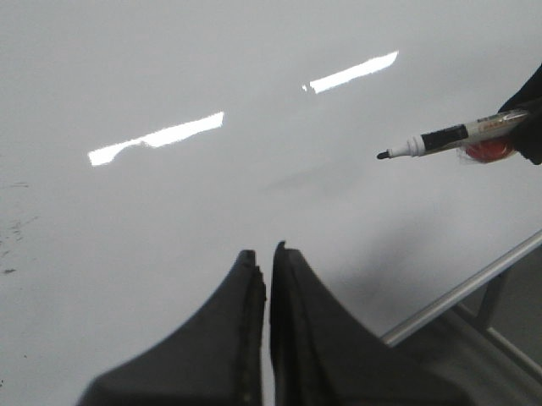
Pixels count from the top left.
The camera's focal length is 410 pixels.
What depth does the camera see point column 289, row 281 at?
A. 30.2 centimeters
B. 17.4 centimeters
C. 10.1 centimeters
C. 10.1 centimeters
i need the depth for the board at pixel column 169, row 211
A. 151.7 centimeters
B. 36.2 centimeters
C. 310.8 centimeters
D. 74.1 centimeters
B. 36.2 centimeters
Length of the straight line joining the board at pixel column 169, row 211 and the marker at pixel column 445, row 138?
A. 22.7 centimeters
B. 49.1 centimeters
A. 22.7 centimeters
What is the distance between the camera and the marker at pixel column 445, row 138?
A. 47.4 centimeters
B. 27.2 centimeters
B. 27.2 centimeters
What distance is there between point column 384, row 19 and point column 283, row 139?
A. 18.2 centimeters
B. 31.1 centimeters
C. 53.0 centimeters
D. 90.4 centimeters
A. 18.2 centimeters
